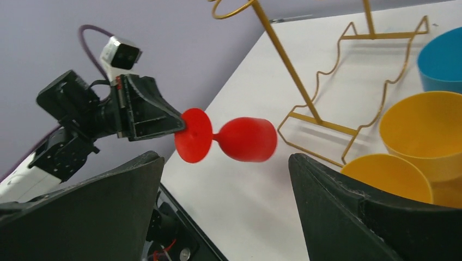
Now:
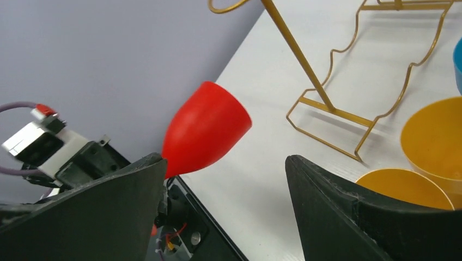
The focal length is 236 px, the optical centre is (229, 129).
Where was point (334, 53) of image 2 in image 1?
[320, 74]
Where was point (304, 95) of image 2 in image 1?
[294, 111]
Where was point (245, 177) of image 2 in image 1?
[238, 191]
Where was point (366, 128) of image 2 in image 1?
[350, 138]
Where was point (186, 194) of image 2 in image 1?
[176, 211]
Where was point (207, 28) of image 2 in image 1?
[204, 54]
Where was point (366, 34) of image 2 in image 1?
[347, 60]
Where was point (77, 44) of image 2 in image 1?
[81, 61]
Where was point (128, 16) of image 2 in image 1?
[131, 39]
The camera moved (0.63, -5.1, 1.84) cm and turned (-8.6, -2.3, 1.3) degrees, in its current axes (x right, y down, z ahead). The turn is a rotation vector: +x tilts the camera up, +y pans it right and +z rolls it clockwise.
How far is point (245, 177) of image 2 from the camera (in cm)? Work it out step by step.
Match in image 1: (238, 191)
Lens distortion: small
Corrected for the turn = (238, 191) rotated by (8.6, 2.3, -1.3) degrees = (248, 154)
Shift in y = 154 - 177 = -23 px
Pixels from centre = 154 - 129 = 25 px
Depth = (focal length * move down - pixels from centre * move ahead) / shift = (236 * (-5.1) - 25 * 1.84) / (-23) = (-1203.6 - 46) / (-23) = -1249.6 / (-23) = 54.3 cm
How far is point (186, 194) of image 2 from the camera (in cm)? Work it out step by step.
Match in image 1: (176, 211)
Lens distortion: small
Corrected for the turn = (176, 211) rotated by (8.6, 2.3, -1.3) degrees = (189, 174)
Shift in y = 174 - 194 = -20 px
Pixels from centre = 174 - 129 = 45 px
Depth = (focal length * move down - pixels from centre * move ahead) / shift = (236 * (-5.1) - 45 * 1.84) / (-20) = (-1203.6 - 82.8) / (-20) = -1286.4 / (-20) = 64.3 cm
